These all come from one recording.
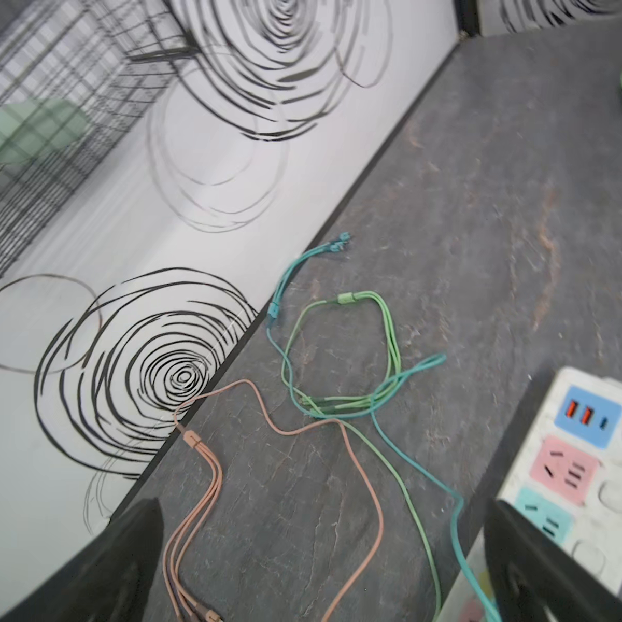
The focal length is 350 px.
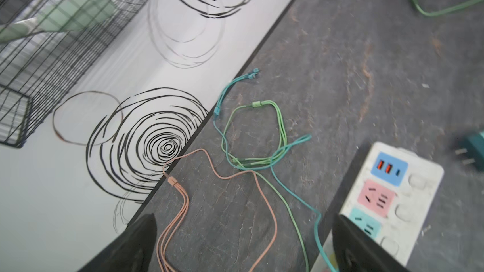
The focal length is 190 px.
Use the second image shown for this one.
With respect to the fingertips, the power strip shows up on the right side of the frame.
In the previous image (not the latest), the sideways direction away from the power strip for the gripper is left.
